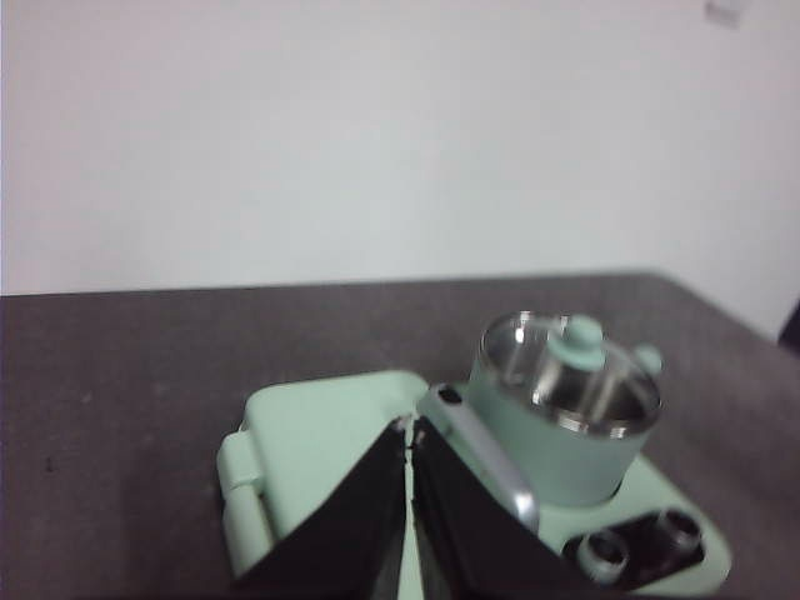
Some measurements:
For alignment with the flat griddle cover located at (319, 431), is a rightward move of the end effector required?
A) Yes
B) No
B)
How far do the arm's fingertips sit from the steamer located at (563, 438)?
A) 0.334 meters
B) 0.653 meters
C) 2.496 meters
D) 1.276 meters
A)
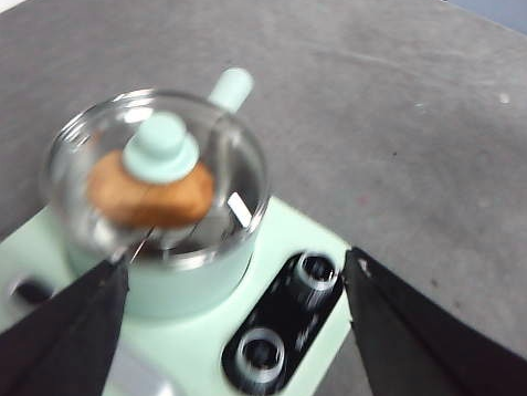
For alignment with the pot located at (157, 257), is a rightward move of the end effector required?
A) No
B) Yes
A)
